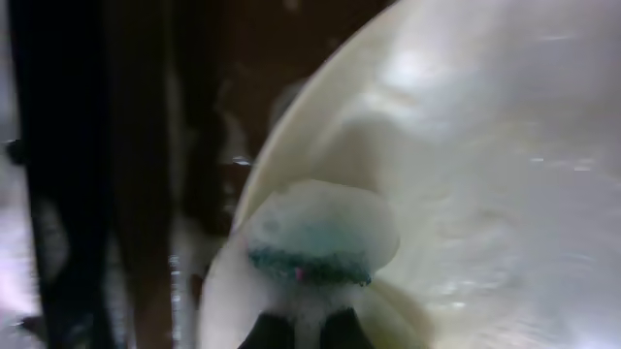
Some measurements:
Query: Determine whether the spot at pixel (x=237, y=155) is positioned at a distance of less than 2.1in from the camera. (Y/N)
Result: N
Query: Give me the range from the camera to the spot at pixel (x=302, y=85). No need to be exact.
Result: 4in
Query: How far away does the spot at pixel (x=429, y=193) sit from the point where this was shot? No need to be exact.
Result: 4in
